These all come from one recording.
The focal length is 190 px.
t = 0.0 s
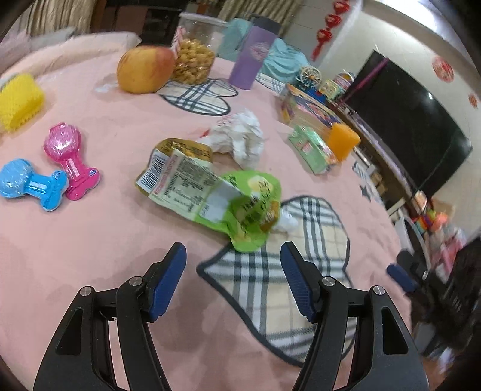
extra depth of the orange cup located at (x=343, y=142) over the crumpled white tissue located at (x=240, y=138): 0.136 meters
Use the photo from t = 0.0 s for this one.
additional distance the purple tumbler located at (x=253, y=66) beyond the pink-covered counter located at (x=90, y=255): 0.246 meters
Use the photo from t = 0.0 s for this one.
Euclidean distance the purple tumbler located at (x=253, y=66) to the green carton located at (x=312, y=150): 0.247 meters
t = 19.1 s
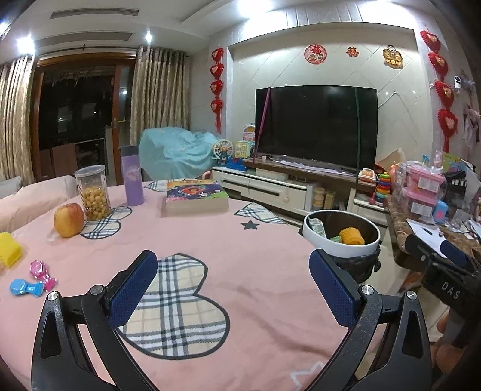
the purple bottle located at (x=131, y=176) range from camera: 0.509 meters
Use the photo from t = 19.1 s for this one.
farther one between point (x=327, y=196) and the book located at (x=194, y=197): point (x=327, y=196)
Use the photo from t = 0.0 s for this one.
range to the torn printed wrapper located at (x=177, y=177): 0.132 meters
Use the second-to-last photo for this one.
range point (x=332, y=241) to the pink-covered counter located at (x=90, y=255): 0.237 meters
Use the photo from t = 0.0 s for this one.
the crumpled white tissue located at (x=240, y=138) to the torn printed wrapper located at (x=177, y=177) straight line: 0.067 meters
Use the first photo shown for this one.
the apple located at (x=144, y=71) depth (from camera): 0.188 meters
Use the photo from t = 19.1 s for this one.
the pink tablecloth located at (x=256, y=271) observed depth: 0.290 meters
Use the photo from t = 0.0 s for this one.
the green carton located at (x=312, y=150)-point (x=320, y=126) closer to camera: the green carton located at (x=312, y=150)
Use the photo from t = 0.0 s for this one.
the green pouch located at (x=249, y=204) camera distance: 0.145 meters
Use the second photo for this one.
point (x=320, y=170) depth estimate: 1.387 meters
